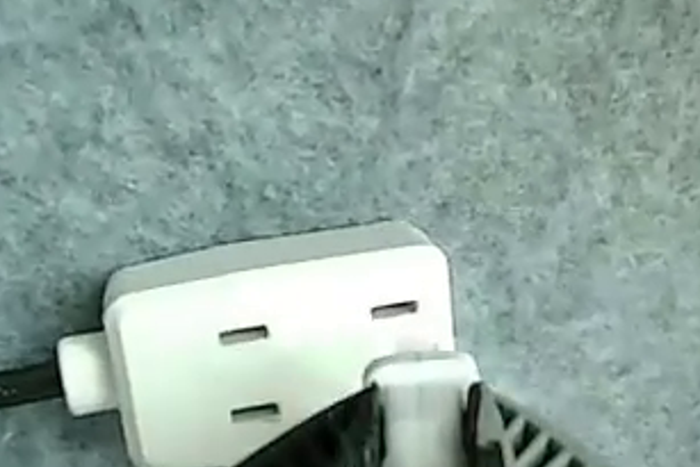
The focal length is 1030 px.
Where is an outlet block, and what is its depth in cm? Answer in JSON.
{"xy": [277, 342], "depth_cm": 14.8}
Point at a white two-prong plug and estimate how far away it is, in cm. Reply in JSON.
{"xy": [420, 449], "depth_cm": 13.3}
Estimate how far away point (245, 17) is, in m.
0.147
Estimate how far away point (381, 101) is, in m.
0.158
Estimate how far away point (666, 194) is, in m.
0.179
